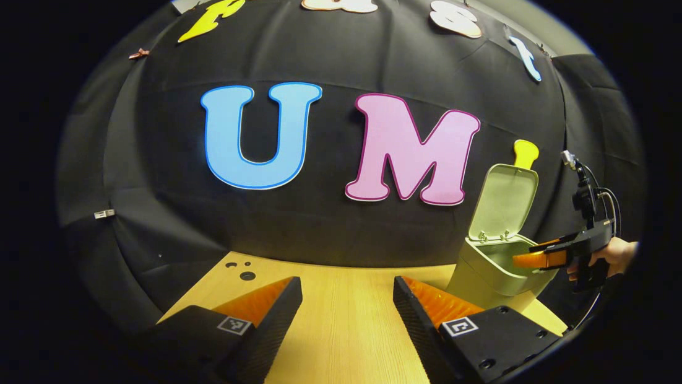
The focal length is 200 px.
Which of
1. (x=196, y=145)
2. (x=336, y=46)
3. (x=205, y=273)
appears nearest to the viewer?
(x=336, y=46)

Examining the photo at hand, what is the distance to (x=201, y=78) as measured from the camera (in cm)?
37.7

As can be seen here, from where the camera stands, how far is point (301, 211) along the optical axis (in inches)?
20.88

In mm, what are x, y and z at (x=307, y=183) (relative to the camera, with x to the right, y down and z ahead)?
(-86, -24, 499)

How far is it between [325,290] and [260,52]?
790 mm

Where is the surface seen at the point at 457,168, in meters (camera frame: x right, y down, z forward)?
(0.329, -0.077, 0.491)

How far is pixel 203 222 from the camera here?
541 millimetres

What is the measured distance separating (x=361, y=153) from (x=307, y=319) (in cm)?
49.5

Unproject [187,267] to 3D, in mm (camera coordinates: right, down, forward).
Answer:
(-611, 338, 550)

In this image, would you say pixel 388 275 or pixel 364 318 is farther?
pixel 388 275

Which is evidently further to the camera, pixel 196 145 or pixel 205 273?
pixel 205 273

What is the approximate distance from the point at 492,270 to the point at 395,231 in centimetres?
33.7

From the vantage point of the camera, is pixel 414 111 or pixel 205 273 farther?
pixel 205 273

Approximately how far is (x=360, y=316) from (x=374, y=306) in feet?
0.18

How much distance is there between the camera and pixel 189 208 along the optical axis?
509 millimetres

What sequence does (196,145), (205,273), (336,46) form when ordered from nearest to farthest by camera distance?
(336,46), (196,145), (205,273)

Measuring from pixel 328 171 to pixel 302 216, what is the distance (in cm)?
16.0

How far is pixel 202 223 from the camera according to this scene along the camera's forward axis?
0.54m

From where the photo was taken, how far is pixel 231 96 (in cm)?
39.9

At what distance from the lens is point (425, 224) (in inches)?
21.71

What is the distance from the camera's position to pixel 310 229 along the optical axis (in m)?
0.56

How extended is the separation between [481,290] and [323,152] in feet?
1.60

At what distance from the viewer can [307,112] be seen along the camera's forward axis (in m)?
0.43
